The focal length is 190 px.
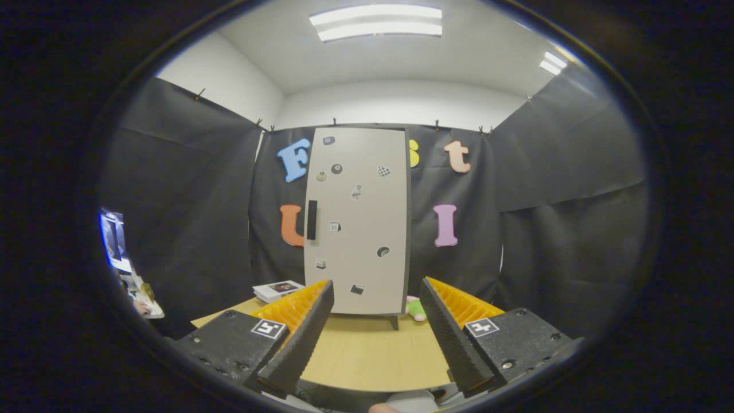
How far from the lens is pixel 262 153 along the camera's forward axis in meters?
1.232

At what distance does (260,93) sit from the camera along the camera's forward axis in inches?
54.88

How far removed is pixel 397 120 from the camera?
4.964ft

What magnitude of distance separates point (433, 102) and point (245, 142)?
69.27 inches

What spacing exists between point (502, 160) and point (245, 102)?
7.842ft

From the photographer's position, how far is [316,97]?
1755 mm

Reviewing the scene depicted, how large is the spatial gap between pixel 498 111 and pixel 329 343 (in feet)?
8.271

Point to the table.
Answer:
(367, 358)

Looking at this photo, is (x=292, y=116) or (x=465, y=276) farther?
(x=292, y=116)

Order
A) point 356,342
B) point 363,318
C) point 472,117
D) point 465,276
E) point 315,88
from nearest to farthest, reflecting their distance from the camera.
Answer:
point 356,342
point 363,318
point 465,276
point 472,117
point 315,88

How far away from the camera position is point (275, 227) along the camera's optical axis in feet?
3.794

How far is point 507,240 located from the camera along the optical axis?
3.002ft

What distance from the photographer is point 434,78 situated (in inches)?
61.20

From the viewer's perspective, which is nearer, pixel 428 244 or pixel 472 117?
pixel 428 244

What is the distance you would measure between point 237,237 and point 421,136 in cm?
153.7

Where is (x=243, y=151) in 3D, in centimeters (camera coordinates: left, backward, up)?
(96.5, -106.6, 48.4)

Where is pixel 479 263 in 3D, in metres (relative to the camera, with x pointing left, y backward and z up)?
(-0.695, -1.006, -0.410)

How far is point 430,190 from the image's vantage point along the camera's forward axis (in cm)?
112.1
